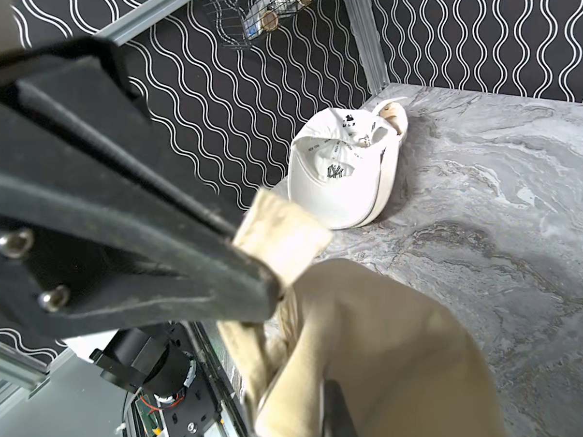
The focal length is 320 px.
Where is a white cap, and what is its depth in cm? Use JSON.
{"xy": [341, 142], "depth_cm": 67.7}
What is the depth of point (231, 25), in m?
0.676
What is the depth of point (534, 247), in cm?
42.9
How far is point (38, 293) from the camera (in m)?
0.089
